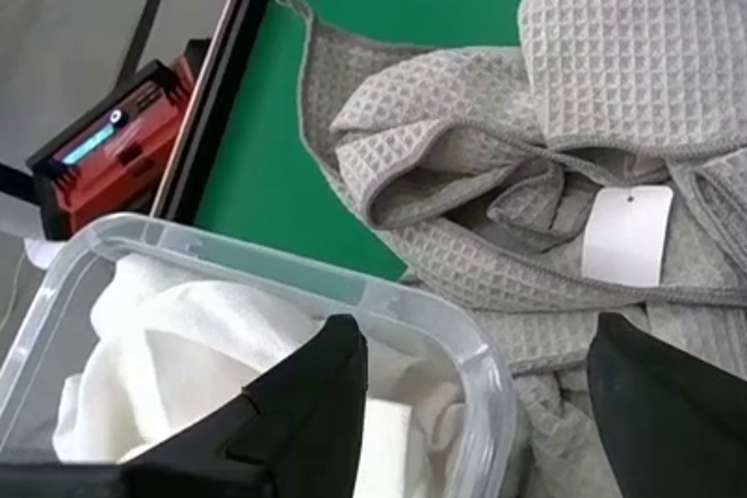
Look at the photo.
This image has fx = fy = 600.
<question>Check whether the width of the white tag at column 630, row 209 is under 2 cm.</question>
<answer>No</answer>
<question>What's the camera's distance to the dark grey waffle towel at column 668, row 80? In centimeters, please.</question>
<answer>Roughly 26.7 cm from the viewpoint.</answer>
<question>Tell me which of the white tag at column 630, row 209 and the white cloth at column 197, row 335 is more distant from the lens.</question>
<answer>The farther one is the white tag.</answer>
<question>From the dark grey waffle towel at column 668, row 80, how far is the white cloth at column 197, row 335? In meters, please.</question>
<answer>Somewhere around 0.221 m.</answer>
